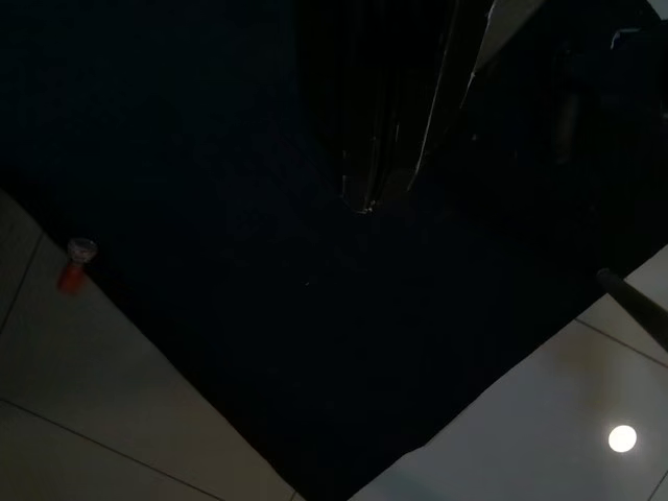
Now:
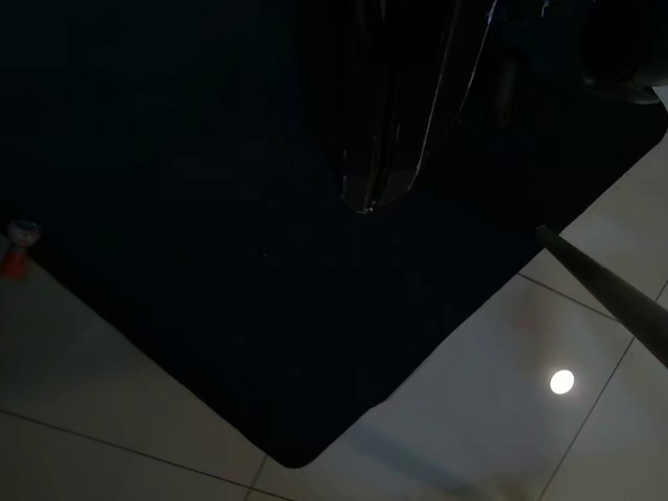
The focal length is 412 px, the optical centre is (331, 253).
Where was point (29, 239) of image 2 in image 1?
[86, 256]
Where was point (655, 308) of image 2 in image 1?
out of view
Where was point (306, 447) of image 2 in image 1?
[337, 486]
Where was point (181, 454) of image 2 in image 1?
[210, 480]
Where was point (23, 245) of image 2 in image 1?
[80, 261]
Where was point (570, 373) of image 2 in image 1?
[632, 429]
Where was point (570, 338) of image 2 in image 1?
[634, 394]
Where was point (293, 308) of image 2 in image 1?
[332, 340]
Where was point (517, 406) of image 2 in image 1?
[570, 464]
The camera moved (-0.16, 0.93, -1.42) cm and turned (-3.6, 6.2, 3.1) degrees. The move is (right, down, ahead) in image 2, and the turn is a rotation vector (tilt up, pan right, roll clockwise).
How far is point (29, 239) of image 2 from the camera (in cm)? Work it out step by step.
Match in image 1: (86, 256)
Lens distortion: small
Without the rotation = (86, 256) rotated by (3.6, -6.2, -3.1) degrees = (21, 245)
Disparity in x = 21 - 29 = -8 px, too small to triangulate
Depth: about 59.5 cm
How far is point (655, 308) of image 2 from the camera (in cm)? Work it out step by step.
Match in image 1: out of view, so can't triangulate
Depth: about 46.4 cm
